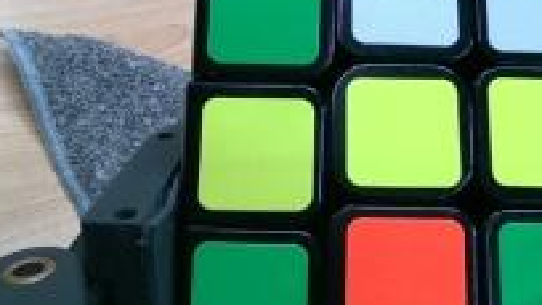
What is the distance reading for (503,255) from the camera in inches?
3.06

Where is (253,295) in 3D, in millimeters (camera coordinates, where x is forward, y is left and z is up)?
(80, 2, -20)

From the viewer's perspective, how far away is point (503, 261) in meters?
0.08

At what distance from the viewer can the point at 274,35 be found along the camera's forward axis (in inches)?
3.44

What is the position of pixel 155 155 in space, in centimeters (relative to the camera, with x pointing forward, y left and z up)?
(9.4, 1.8, 0.0)

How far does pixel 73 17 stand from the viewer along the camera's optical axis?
286 mm

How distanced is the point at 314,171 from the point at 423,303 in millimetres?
24

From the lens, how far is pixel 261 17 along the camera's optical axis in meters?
0.09

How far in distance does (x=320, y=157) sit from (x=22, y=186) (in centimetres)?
16.2

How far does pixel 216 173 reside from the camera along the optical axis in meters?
0.09

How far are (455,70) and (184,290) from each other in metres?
0.05

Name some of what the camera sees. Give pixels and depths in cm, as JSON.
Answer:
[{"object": "cube", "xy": [402, 131], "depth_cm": 8.3}]

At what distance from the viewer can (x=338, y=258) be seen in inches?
3.15

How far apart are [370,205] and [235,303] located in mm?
23

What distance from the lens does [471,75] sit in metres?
0.09
